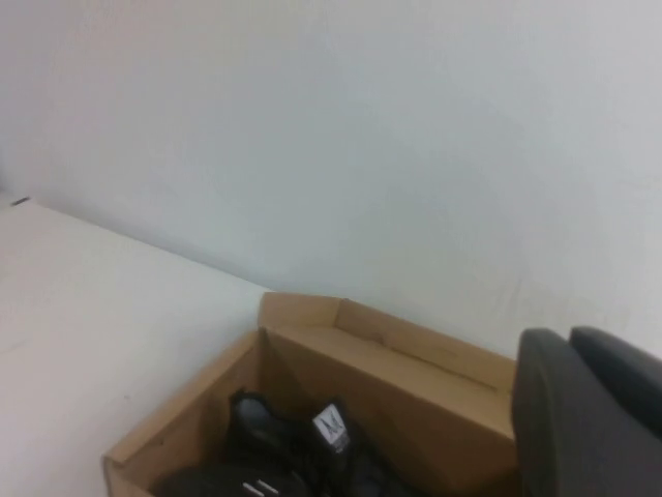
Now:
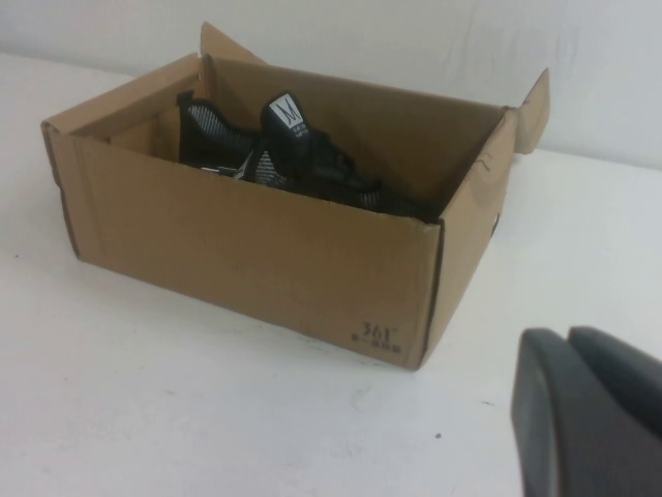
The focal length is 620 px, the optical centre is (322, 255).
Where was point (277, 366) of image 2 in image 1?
out of view
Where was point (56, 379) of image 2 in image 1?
out of view
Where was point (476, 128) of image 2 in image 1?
[515, 459]
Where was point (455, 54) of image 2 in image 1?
[502, 304]
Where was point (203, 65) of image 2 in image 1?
[258, 338]
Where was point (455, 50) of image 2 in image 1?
[503, 300]
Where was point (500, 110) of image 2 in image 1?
hidden
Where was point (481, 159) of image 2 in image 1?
out of view
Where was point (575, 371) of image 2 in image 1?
on the gripper
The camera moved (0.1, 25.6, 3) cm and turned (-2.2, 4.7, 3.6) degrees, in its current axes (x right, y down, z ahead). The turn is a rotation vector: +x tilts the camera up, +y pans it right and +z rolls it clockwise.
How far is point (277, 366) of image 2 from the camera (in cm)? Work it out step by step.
Same point in image 1: out of view, so can't triangulate
Depth by eye ≈ 44.4 cm
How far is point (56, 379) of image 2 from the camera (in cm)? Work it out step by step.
Same point in image 1: out of view, so can't triangulate
Depth by eye ≈ 42.9 cm
